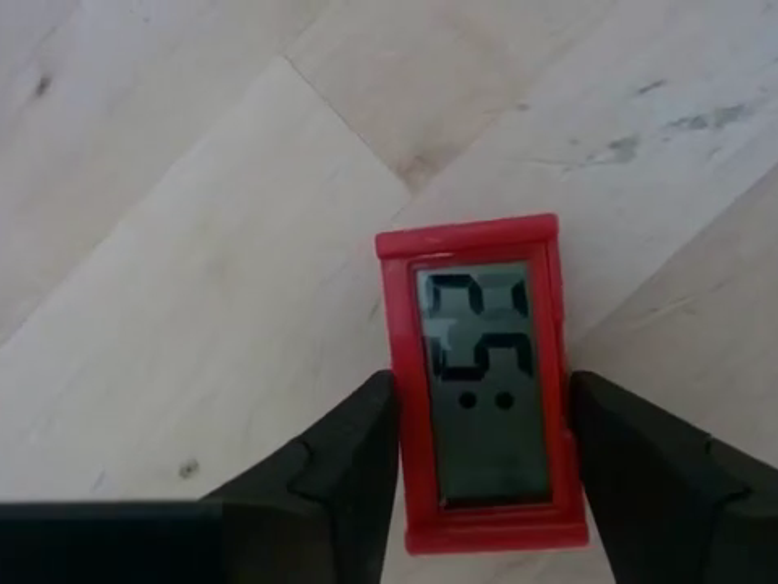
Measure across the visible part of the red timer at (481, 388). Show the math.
Actual span ≈ 6.0 cm
Edge pixels: (465, 224), (497, 548)
Span in pixels = √((497 - 465)² + (548 - 224)²) = 326 px
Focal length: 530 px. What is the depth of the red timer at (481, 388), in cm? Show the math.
Distance from the camera = focal length · actual span / span in pixels = 530 · 6.0 / 326 = 9.8 cm
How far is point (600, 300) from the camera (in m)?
0.108
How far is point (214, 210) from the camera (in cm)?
12.0
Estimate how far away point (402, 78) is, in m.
0.113
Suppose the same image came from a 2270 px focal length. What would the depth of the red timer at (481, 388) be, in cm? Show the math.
Distance from the camera = focal length · actual span / span in pixels = 2270 · 6.0 / 326 = 41.8 cm
